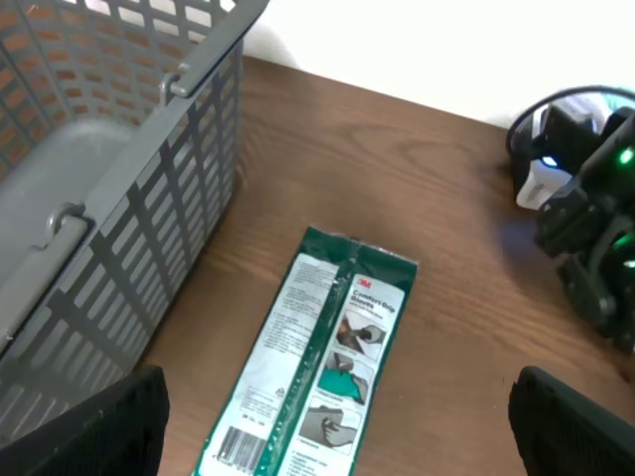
Along the optical axis, the surface at (269, 77) lies beyond the surface at (459, 364) by 19.6 cm.
Measured from the camera, the surface at (200, 236) is 43.4 cm away.
Comparing how far the surface at (396, 448) and the surface at (147, 97) are from the camera, the farther is the surface at (147, 97).
